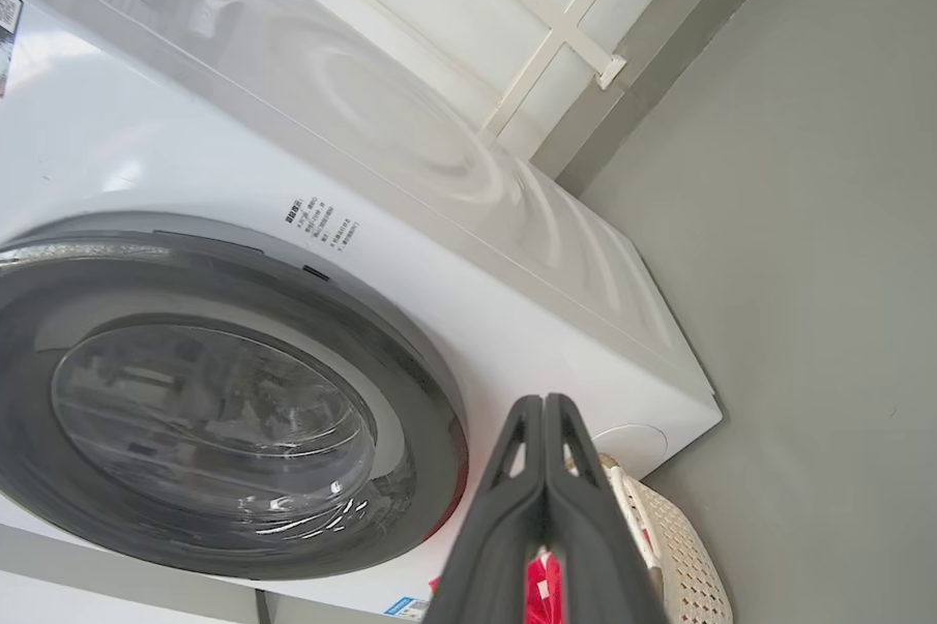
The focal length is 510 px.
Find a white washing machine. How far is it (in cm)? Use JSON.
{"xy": [231, 298], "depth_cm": 38.2}
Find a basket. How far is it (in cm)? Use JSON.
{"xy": [686, 580], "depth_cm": 46.5}
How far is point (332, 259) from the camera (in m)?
0.405
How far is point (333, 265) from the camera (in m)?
0.409
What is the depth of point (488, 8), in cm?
111.4
